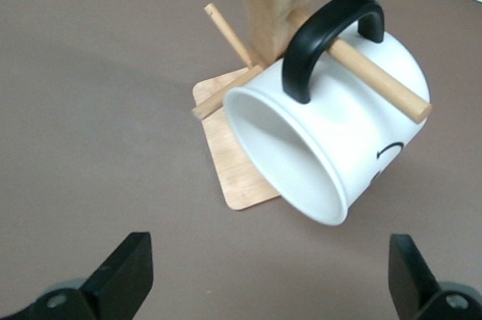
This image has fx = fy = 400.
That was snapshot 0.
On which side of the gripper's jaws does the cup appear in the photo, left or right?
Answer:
right
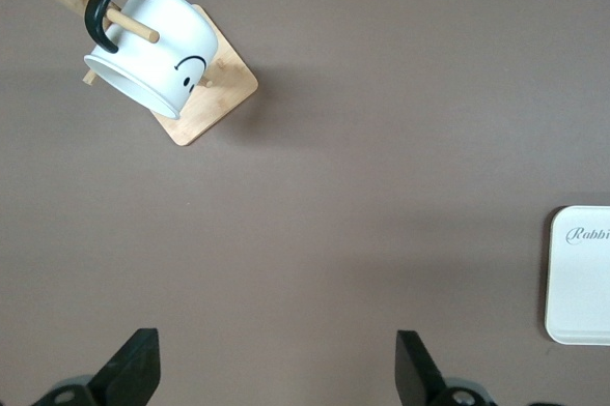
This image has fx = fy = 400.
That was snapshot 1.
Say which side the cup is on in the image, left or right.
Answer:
left
